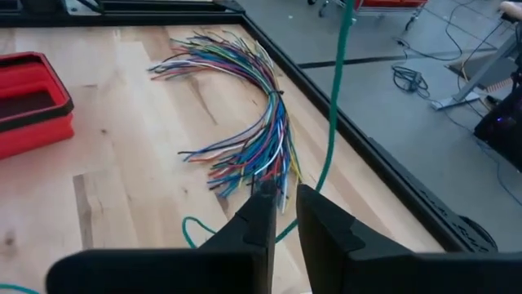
Operator question: is the red tray at (38, 122) on the right of the gripper?
A) Yes B) No
Answer:
B
Moving forward 0.072 meters along where it's aimed, does the hand stay short of the red tray at (38, 122)?
A) Yes B) No
Answer:
A
